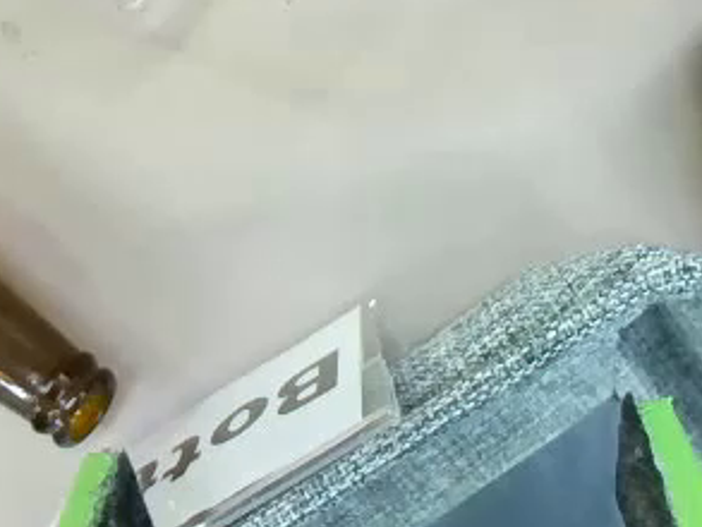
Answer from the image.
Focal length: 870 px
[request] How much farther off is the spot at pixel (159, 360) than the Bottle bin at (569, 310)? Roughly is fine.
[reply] 9 cm
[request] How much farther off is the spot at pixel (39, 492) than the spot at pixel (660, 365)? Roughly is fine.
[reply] 4 cm
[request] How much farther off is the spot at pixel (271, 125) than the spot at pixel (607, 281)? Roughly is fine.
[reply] 8 cm
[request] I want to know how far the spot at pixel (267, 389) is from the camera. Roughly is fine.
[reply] 23 cm
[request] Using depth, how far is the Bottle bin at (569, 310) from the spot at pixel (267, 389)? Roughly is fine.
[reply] 9 cm
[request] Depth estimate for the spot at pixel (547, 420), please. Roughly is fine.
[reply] 24 cm
